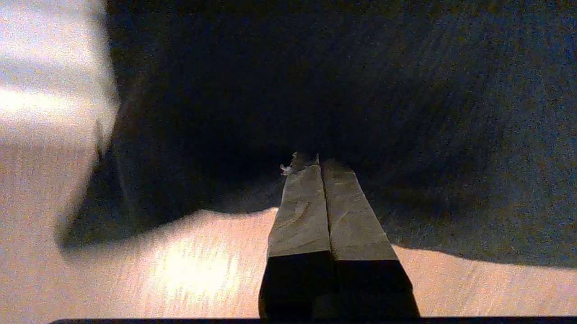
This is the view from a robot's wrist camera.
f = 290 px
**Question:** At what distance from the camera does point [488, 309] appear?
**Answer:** Looks like 456 mm.

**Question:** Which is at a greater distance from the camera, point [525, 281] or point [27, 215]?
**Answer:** Point [525, 281] is deeper.

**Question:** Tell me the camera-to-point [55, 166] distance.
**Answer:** Estimated at 234 mm.

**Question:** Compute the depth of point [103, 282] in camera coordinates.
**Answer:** Somewhere near 272 mm.

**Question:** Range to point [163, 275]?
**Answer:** Around 288 mm.

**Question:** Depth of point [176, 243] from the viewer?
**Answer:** Estimated at 282 mm.

